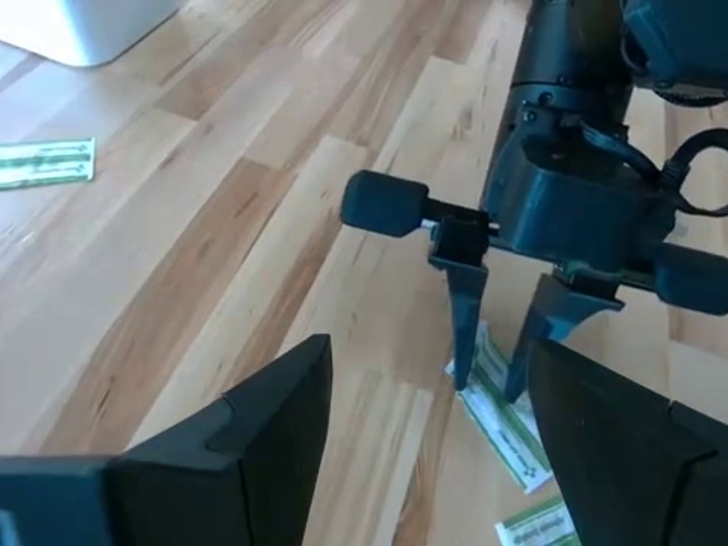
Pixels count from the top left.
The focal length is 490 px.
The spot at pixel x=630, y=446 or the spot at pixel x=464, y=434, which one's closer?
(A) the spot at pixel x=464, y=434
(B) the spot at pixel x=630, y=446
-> (B)
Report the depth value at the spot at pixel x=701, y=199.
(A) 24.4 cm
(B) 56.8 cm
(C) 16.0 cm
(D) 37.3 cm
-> (D)
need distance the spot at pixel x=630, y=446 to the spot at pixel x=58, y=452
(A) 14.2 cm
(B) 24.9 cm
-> (B)
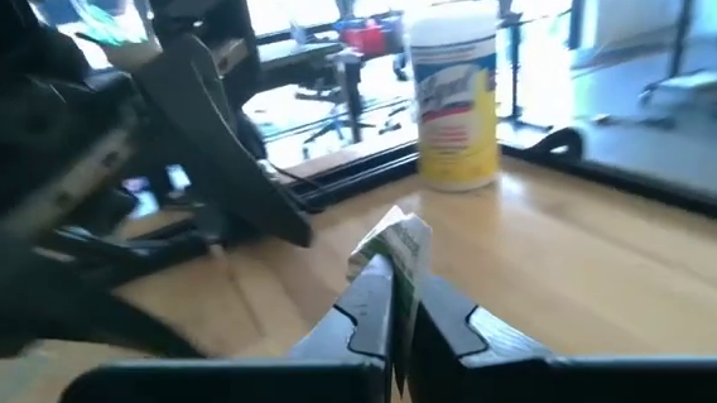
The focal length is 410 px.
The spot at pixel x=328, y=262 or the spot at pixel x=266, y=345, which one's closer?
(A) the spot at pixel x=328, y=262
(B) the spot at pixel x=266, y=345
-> (B)
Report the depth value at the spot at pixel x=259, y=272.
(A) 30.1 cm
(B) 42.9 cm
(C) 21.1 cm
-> (B)
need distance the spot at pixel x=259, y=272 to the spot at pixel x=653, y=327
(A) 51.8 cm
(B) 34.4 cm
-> (B)
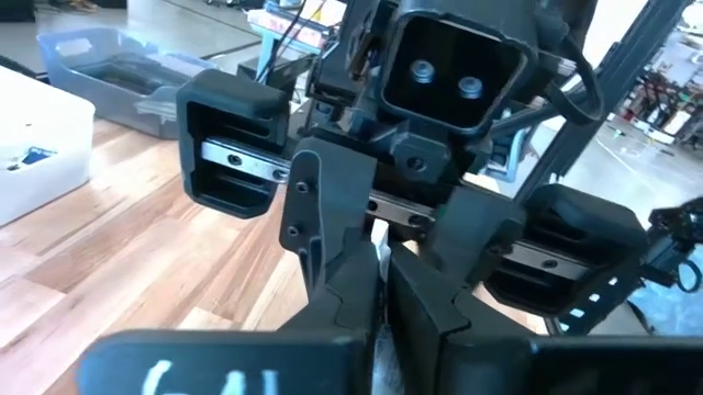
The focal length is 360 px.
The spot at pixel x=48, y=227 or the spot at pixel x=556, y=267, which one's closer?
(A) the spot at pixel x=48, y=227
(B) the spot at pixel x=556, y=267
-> (B)
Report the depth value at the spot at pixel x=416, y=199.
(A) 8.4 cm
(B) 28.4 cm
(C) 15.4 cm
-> (C)
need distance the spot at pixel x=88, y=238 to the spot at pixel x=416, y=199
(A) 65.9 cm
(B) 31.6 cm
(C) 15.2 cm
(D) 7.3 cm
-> (B)
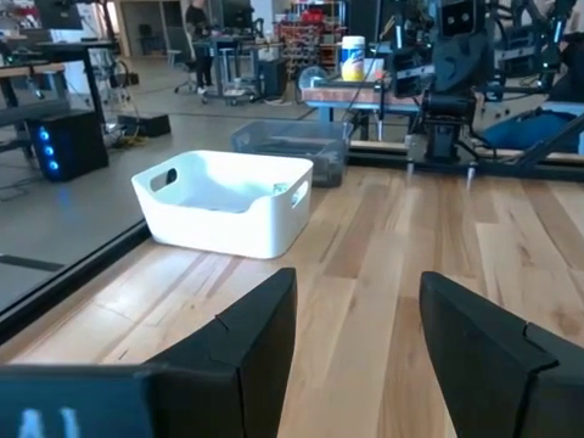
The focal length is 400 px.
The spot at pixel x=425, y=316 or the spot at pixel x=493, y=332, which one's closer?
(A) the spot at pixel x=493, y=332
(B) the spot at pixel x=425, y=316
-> (A)
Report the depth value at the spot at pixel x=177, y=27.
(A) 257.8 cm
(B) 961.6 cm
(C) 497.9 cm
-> (C)
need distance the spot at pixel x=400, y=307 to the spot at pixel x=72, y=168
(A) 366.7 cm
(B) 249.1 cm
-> (A)
